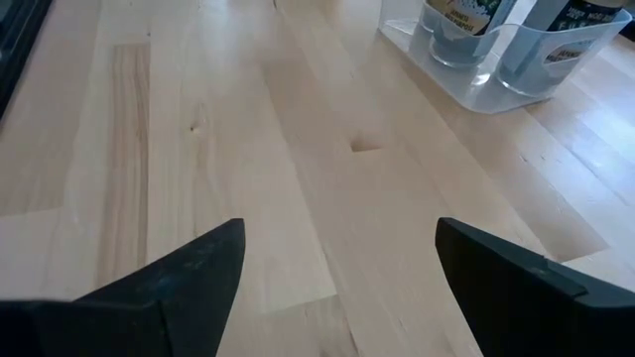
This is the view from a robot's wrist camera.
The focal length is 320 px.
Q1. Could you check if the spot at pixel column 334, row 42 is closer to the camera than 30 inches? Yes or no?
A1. yes

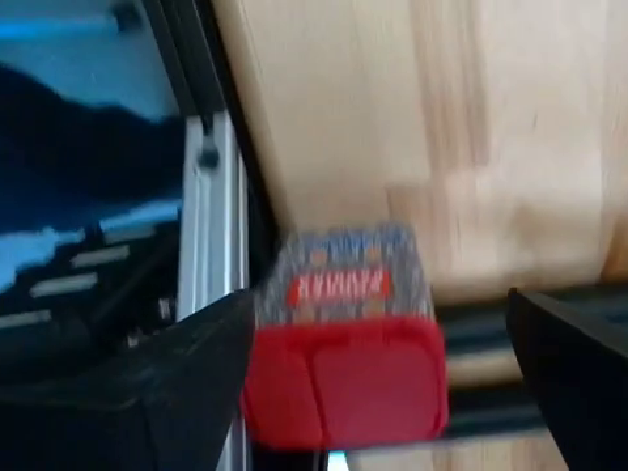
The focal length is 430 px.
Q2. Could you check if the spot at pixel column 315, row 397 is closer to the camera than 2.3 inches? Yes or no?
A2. no

